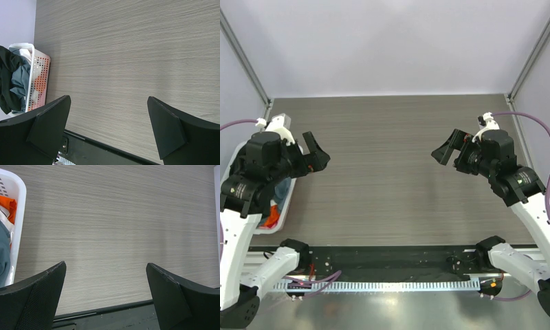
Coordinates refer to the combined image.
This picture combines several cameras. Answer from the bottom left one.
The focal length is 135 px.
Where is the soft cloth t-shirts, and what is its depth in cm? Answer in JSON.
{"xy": [3, 254], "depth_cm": 26.6}
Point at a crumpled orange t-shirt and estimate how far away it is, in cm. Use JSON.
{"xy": [8, 207], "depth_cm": 32.4}
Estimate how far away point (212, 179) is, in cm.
74.2
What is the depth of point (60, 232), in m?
0.415
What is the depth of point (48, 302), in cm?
10.3
